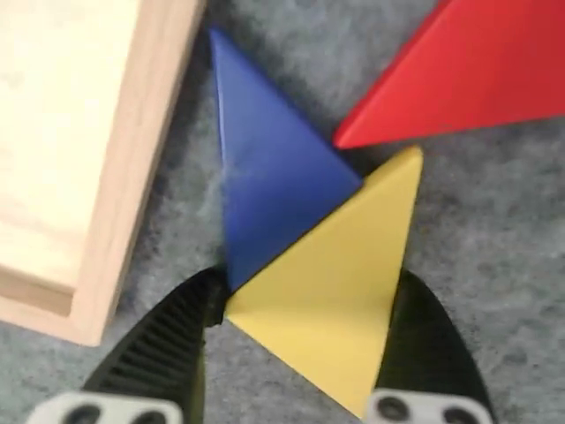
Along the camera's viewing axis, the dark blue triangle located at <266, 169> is 3.8 inches out.
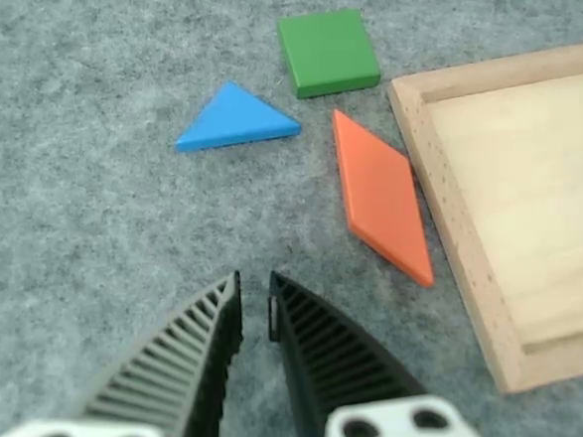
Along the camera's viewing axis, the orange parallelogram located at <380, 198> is 6.1 inches out.
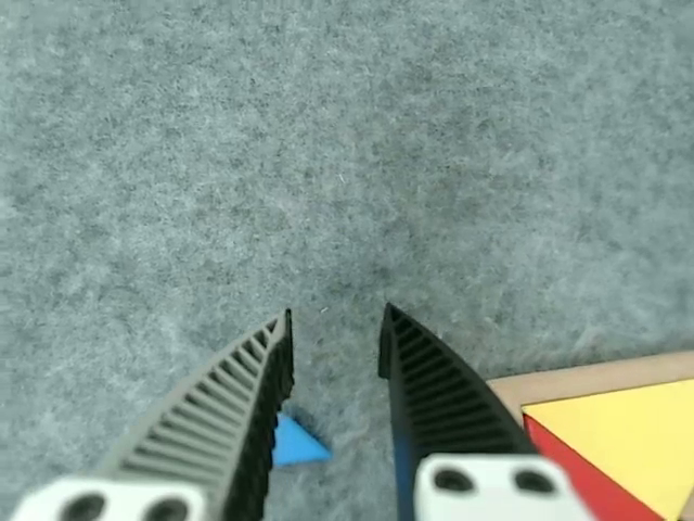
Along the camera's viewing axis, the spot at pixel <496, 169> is 8.2 inches out.
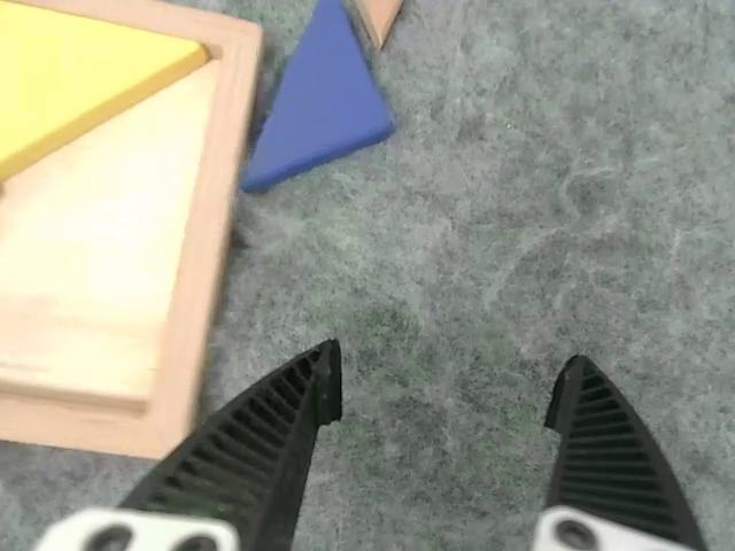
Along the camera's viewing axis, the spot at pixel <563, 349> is 6.2 inches out.
